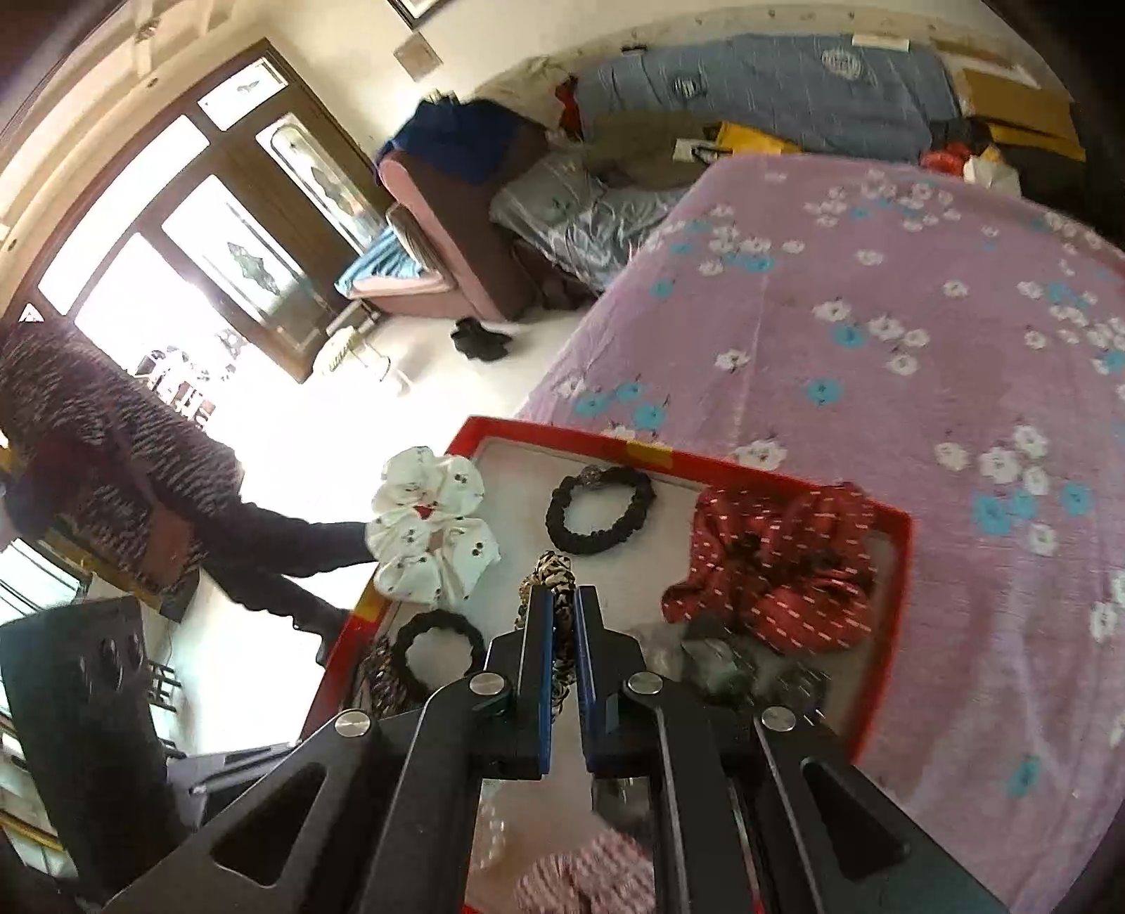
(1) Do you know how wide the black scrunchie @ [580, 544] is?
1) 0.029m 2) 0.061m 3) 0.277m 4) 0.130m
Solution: 2) 0.061m
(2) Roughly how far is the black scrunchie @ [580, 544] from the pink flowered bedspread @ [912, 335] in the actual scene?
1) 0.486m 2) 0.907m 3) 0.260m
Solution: 3) 0.260m
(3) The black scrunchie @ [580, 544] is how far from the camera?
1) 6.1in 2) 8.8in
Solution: 2) 8.8in
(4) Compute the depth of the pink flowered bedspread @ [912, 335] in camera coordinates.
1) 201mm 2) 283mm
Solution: 1) 201mm
